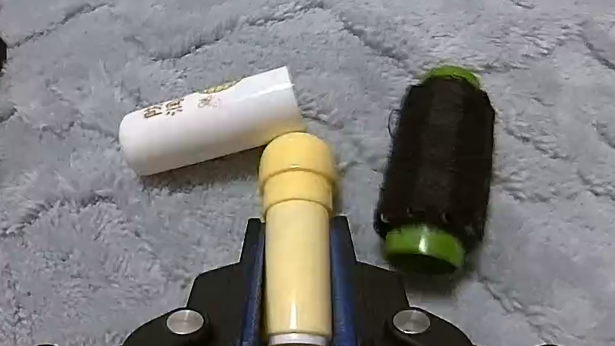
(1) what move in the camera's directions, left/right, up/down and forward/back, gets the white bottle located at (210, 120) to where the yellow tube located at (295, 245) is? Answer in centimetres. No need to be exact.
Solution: Right 2 cm; down 3 cm; back 2 cm
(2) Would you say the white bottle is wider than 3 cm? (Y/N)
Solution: N
